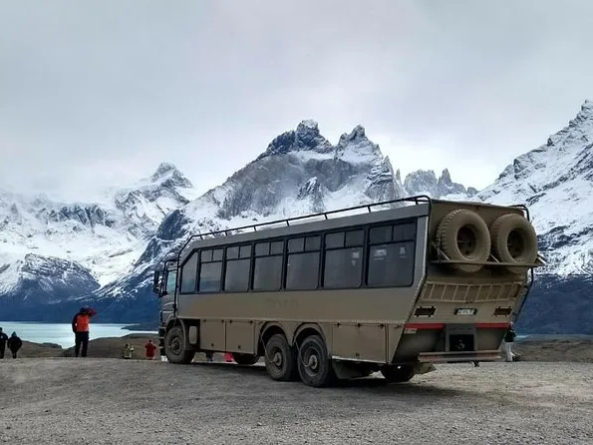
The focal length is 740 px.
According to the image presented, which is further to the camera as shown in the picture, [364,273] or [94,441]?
[364,273]

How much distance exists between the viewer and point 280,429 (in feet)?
38.4

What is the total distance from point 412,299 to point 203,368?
30.1 feet

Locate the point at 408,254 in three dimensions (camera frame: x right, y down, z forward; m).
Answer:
(2.28, 0.66, 15.14)

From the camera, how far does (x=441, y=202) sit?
15.0m

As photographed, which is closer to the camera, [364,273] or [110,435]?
[110,435]

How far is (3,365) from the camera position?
2267cm

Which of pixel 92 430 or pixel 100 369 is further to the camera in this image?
pixel 100 369

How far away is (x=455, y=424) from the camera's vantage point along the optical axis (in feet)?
38.8

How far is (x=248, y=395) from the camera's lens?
51.5 feet

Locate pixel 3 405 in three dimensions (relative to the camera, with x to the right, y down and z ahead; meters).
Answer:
(-6.34, 3.96, 16.20)

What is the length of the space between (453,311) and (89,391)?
27.7ft

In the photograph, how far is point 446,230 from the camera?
48.4 feet

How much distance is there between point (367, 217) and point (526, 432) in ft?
21.0

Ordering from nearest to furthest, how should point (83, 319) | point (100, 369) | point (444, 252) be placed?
point (444, 252) → point (100, 369) → point (83, 319)

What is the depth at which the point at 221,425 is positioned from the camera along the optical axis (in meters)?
12.1

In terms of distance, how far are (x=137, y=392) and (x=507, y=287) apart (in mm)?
8513

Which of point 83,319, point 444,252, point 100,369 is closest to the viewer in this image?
point 444,252

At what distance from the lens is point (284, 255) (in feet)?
61.7

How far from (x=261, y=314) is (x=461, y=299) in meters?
5.87

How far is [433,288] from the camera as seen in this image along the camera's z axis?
14.9 m

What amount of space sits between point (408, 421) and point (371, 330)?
3614mm

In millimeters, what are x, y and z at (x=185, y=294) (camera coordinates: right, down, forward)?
(-3476, 2272, 23436)
